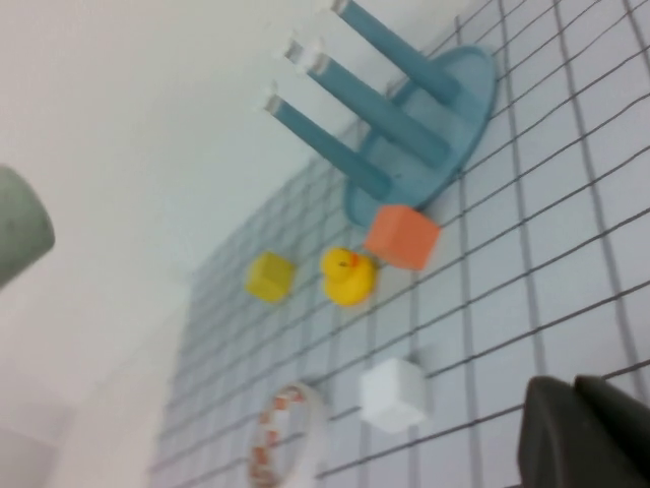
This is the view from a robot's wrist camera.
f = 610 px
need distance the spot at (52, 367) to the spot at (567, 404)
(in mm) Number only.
1301
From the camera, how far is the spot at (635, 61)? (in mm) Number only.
356
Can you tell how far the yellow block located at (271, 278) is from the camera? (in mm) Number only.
609
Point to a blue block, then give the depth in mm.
No blue block visible.
